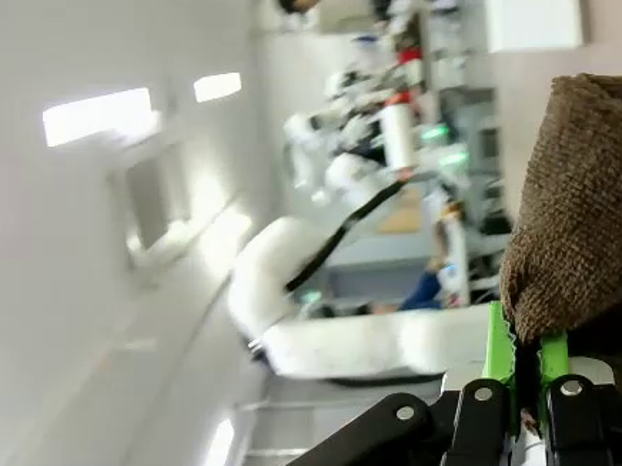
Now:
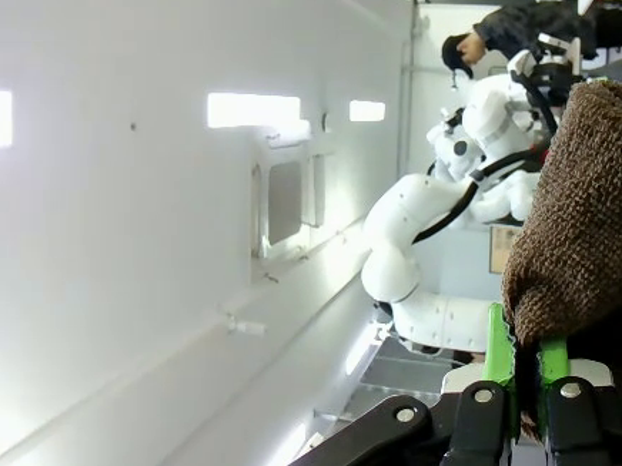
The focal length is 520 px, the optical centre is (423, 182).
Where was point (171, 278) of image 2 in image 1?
[50, 318]
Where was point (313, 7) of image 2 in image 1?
out of view
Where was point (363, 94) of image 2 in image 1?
[210, 70]
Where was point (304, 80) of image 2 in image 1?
[146, 71]
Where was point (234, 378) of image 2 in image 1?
[140, 400]
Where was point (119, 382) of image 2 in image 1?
[29, 441]
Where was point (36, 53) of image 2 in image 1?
out of view
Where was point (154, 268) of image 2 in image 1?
[30, 313]
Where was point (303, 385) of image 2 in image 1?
[210, 385]
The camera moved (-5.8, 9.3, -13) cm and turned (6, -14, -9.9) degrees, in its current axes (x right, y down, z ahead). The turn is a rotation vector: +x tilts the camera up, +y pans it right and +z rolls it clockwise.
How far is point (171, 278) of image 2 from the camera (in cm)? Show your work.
Same point in image 1: (50, 318)
Lens distortion: too large to triangulate
Depth ≈ 221.0 cm
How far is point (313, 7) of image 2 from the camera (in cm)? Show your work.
Same point in image 1: out of view, so can't triangulate
Depth ≈ 352.8 cm
